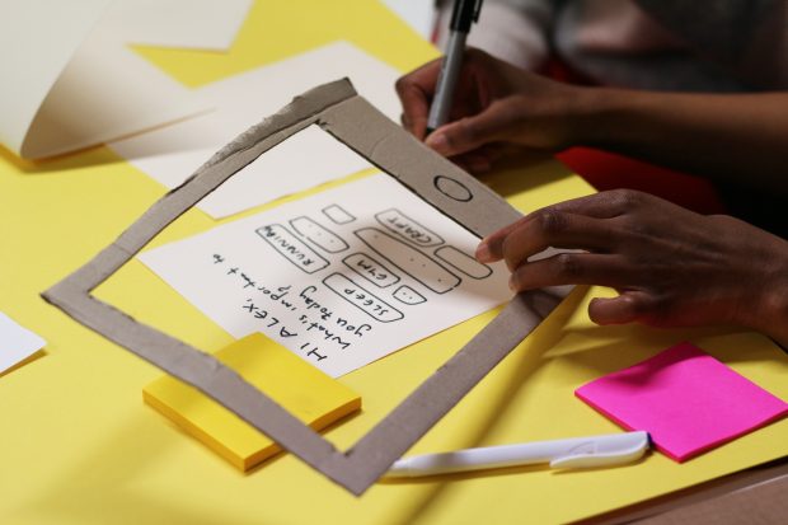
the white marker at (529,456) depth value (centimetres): 67.9
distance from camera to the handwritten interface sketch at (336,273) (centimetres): 78.9
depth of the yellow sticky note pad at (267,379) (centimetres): 70.4
